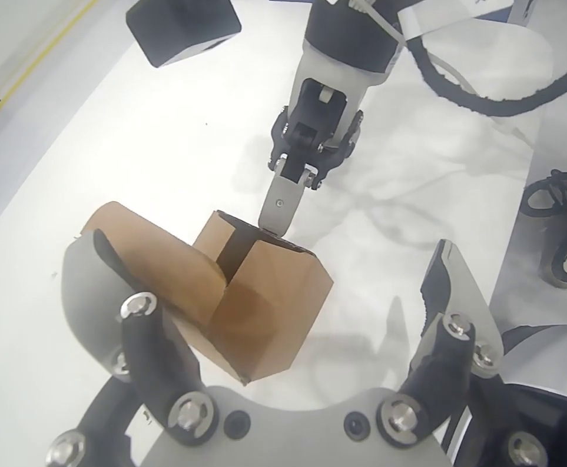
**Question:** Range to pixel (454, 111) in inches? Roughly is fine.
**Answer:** 10

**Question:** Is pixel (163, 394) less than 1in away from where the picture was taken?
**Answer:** no

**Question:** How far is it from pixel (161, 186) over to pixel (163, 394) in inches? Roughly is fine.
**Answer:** 12

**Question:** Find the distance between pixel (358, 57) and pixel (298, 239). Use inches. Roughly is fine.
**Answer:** 6

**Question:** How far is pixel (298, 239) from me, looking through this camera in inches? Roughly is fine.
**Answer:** 10

